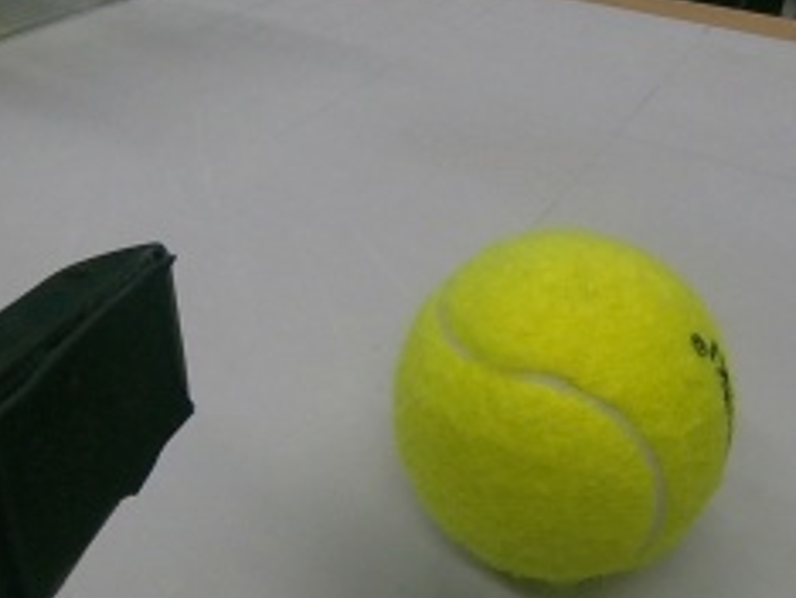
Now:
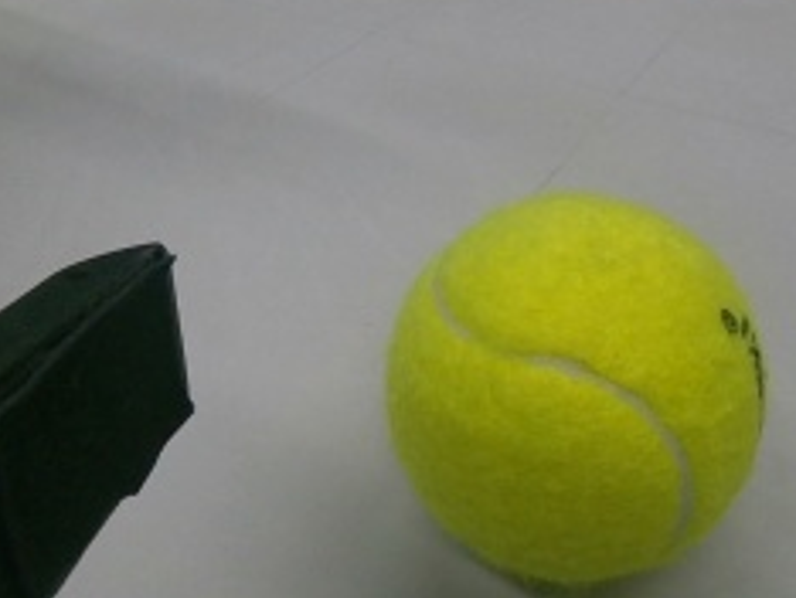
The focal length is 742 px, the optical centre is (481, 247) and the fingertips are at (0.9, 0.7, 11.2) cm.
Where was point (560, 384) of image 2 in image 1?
[548, 398]
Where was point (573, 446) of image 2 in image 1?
[559, 453]
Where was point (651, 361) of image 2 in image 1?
[628, 379]
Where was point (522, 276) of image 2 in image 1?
[515, 303]
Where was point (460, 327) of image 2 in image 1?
[461, 348]
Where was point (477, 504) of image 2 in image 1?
[475, 505]
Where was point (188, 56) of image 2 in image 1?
[205, 94]
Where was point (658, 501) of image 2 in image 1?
[634, 503]
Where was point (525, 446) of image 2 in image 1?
[517, 453]
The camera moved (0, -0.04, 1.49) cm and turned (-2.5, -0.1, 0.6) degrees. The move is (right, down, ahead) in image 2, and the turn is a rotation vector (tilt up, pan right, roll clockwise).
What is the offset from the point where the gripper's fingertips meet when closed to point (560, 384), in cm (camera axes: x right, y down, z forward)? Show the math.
In image 1: (548, 398)
Lens distortion: small
Corrected for the turn = (548, 398) rotated by (2.5, 0.1, -0.6) degrees = (550, 364)
Shift in y = 364 − 384 = -20 px
Pixels from centre = 364 − 247 = 117 px
Depth = (focal length × move down − pixels from centre × move ahead) ÷ shift = (742 × (-0.04) − 117 × 1.49) ÷ (-20) = (-29.68 − 174.33) ÷ (-20) = -204.01 ÷ (-20) = 10.2 cm
Right of the camera = (x − centre x) × depth ÷ focal length = (560 − 481) × 10.2 ÷ 742 = 1.1 cm
Down from the camera = (y − centre y) × depth ÷ focal length = (384 − 247) × 10.2 ÷ 742 = 1.9 cm
From the fingertips = (right, down, depth) − fingertips = (1.1, 1.9, 10.2) − (0.9, 0.7, 11.2) = (0.2, 1.2, -1.0) cm
Would the fingertips close on that exact spot? yes
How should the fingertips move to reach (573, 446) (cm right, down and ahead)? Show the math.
In image 1: (559, 453)
Lens distortion: small
Corrected for the turn = (559, 453) rotated by (2.5, 0.1, -0.6) degrees = (561, 418)
Shift in y = 418 − 446 = -28 px
Pixels from centre = 418 − 247 = 171 px
Depth = (focal length × move down − pixels from centre × move ahead) ÷ shift = (742 × (-0.04) − 171 × 1.49) ÷ (-28) = (-29.68 − 254.79) ÷ (-28) = -284.47 ÷ (-28) = 10.2 cm
Right of the camera = (x − centre x) × depth ÷ focal length = (573 − 481) × 10.2 ÷ 742 = 1.3 cm
Down from the camera = (y − centre y) × depth ÷ focal length = (446 − 247) × 10.2 ÷ 742 = 2.7 cm
From the fingertips = (right, down, depth) − fingertips = (1.3, 2.7, 10.2) − (0.9, 0.7, 11.2) = (0.4, 2.0, -1.0) cm
Would the fingertips close on that exact spot? maybe
